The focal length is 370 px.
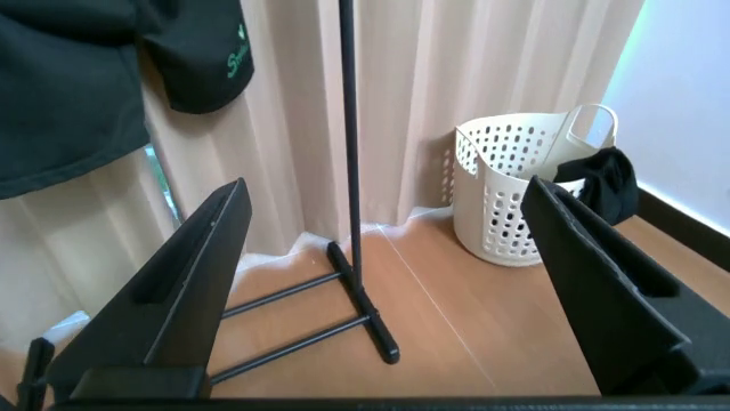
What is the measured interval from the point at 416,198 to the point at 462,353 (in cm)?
53.0

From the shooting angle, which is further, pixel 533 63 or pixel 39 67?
pixel 533 63

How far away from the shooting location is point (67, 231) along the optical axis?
0.79 metres

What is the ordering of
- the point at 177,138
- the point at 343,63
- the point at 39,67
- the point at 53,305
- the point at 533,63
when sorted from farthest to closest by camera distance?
the point at 533,63
the point at 53,305
the point at 177,138
the point at 343,63
the point at 39,67

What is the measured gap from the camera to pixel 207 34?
23.65 inches

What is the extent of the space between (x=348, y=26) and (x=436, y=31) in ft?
1.33

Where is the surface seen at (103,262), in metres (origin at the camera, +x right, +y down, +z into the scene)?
(-0.609, 0.137, 0.880)

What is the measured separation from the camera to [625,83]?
3.957 feet

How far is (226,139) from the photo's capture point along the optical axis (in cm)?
87.3

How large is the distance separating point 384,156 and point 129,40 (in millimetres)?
689

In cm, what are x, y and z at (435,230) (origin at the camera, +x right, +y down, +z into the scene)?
(24.4, 8.5, 124.4)

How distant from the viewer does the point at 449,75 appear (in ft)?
3.28

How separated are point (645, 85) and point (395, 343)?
1.10 meters

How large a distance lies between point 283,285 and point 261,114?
19.11 inches

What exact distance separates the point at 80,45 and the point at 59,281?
2.361 ft

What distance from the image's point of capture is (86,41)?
1.434 feet

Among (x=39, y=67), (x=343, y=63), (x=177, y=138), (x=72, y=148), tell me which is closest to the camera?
(x=39, y=67)

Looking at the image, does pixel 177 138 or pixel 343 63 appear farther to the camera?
pixel 177 138

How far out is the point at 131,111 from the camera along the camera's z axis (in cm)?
51.0

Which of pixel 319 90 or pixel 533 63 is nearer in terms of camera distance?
pixel 319 90

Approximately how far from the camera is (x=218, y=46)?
62.2 centimetres

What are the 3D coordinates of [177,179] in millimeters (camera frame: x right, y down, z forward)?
(-406, -54, 826)

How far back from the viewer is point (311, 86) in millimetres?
857
